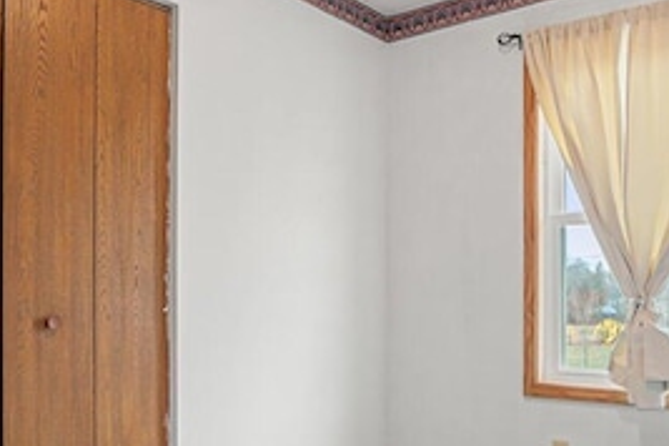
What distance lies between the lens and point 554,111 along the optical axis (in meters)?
3.42

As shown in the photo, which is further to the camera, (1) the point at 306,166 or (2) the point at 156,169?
(1) the point at 306,166

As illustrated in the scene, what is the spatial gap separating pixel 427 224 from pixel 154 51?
1.59 metres

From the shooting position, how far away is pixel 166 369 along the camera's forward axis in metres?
2.87

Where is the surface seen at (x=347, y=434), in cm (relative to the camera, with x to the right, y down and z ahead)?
(6, 104, 368)

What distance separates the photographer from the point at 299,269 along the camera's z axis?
349 centimetres

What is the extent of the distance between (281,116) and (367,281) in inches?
37.7

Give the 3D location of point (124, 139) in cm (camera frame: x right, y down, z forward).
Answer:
(-74, -28, 282)

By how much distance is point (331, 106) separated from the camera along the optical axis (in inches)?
148

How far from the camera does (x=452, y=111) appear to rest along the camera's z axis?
3868 millimetres

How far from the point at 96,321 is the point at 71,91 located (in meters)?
0.77

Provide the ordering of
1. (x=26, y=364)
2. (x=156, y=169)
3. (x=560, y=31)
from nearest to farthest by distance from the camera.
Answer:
(x=26, y=364), (x=156, y=169), (x=560, y=31)

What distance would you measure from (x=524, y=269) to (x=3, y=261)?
2190mm

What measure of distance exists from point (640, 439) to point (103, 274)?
2225 millimetres

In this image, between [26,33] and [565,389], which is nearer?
[26,33]

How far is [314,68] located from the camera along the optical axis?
3.68 m

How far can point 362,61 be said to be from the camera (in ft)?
13.1

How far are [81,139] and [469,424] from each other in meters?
2.17

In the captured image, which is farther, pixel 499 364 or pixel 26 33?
pixel 499 364

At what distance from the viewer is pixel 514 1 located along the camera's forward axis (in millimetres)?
3676

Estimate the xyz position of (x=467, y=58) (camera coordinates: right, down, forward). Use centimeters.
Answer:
(64, -77, 384)

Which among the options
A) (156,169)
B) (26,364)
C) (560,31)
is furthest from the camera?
(560,31)

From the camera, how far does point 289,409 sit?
11.0 ft
